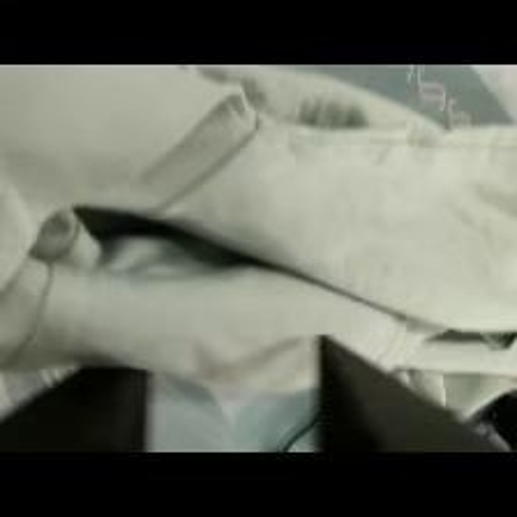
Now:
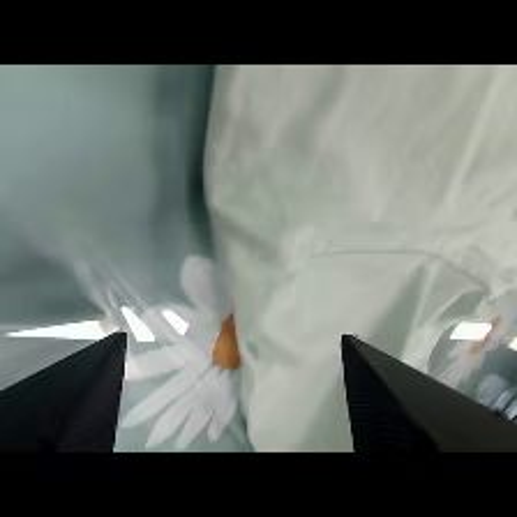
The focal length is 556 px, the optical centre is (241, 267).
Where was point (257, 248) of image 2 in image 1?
out of view
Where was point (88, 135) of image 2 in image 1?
out of view
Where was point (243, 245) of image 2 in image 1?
out of view
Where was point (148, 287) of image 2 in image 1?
out of view
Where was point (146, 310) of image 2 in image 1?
out of view
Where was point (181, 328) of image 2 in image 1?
out of view
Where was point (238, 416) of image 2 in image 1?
out of view
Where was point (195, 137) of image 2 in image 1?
out of view
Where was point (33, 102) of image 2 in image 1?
out of view
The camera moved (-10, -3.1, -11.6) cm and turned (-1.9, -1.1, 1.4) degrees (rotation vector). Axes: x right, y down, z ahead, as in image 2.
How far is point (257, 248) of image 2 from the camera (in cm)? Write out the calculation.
In image 1: out of view, so can't triangulate
Depth ≈ 20.2 cm
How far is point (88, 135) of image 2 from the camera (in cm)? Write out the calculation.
In image 1: out of view, so can't triangulate
Depth ≈ 13.7 cm
